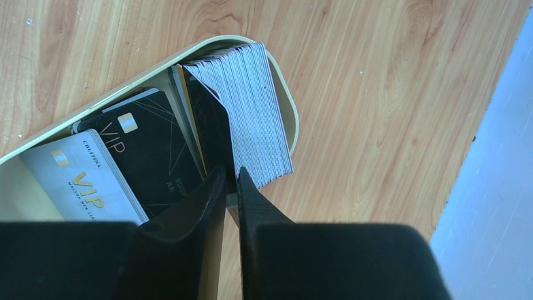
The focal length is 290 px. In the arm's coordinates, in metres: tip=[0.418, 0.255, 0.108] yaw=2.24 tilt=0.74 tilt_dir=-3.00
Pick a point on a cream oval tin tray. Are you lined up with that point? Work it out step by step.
Cream oval tin tray: pixel (9, 196)
Spot straight below the gripper: (200, 147)
Gap right in the picture ≈ -0.114 m
Gap up in the picture ≈ -0.025 m
Picture right, in the arm's axes = (cos(yaw), sin(yaw)) = (cos(2.24), sin(2.24)) = (-0.620, 0.784)
Picture up, in the arm's axes = (-sin(yaw), cos(yaw)) = (-0.784, -0.620)
Move = gap right · picture right + gap up · picture up = -0.114 · (-0.620, 0.784) + (-0.025) · (-0.784, -0.620) = (0.090, -0.074) m
New position = tip + move = (0.418, 0.255) + (0.090, -0.074) = (0.508, 0.181) m
Length of the move = √(0.090² + (-0.074)²) = 0.117 m
Lined up (within 0.02 m)? 0.117 ≥ 0.02, so no
